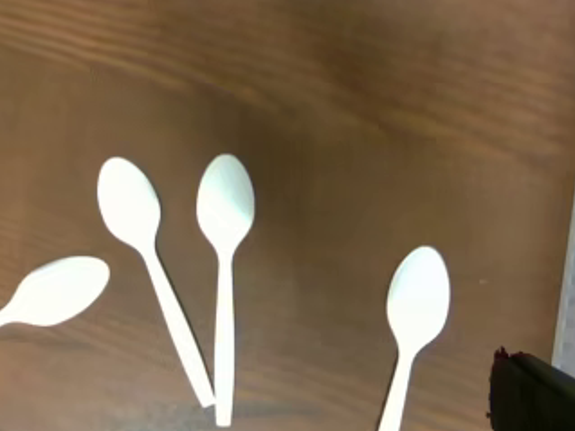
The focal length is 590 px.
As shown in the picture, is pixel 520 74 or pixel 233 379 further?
pixel 520 74

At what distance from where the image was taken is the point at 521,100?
414 millimetres

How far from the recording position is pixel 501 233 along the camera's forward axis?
1.289ft

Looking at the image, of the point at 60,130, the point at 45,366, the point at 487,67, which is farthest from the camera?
the point at 487,67

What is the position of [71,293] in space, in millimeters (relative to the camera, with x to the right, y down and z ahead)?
(-138, 49, 361)

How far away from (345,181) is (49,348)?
0.709 feet

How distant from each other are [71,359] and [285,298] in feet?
0.453

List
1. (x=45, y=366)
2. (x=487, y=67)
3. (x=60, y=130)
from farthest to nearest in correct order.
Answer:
(x=487, y=67) > (x=60, y=130) > (x=45, y=366)

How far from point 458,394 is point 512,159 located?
0.154 meters

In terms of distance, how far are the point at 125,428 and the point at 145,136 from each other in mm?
185

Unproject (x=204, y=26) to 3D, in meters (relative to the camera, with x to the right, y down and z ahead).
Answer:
(-0.060, -0.135, 0.406)

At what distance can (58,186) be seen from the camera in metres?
0.374

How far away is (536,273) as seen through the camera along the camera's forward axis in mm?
389

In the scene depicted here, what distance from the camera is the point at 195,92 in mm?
395

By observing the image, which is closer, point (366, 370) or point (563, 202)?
point (366, 370)

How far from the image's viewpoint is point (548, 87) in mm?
417

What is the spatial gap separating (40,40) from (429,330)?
0.327 meters

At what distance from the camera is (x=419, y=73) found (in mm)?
411

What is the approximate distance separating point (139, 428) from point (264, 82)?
236 mm

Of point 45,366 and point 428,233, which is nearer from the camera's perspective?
point 45,366

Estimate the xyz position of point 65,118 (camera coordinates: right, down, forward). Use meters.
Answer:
(-0.153, -0.067, 0.384)

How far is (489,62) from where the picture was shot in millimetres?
418

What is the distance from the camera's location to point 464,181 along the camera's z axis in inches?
15.68
